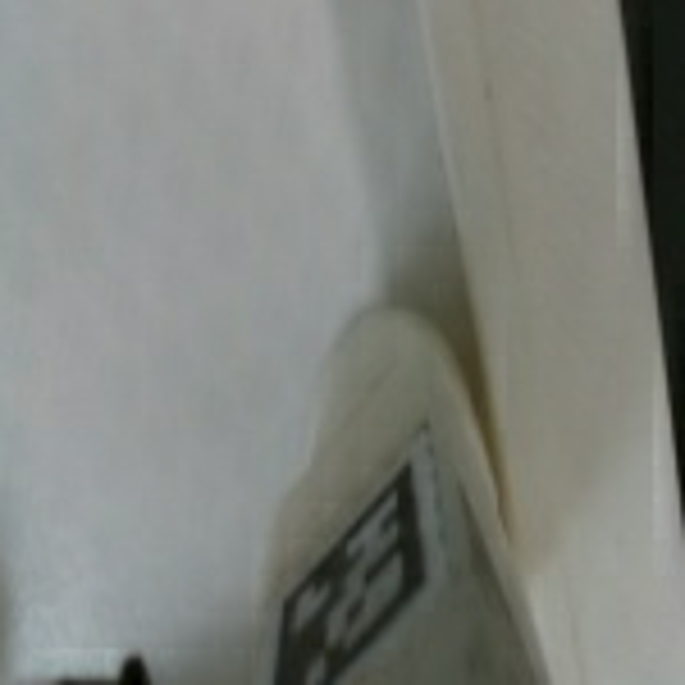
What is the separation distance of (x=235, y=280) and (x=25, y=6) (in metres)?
0.044

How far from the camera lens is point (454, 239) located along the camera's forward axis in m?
0.134

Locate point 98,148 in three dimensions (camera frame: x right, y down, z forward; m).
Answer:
(-0.043, -0.019, 0.134)

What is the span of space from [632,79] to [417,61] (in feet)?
0.133

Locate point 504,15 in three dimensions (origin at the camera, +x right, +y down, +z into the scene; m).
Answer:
(0.024, -0.027, 0.104)

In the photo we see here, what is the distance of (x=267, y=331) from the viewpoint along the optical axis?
0.138 m

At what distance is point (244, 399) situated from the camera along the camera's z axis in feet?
0.459

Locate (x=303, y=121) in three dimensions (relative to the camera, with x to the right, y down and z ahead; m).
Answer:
(-0.007, -0.023, 0.132)

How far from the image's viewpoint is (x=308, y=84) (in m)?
0.131

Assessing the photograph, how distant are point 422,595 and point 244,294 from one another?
0.072 meters

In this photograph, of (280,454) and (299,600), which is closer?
(299,600)

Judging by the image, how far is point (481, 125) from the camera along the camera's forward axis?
0.348 ft

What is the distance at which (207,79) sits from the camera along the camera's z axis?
0.131 metres

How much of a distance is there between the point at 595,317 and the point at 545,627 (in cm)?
3.1

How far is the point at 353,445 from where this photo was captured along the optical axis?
0.107 meters

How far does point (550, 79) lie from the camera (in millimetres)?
105

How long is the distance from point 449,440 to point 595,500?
0.040 metres

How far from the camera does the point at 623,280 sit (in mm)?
109

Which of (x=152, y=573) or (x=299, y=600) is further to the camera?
(x=152, y=573)
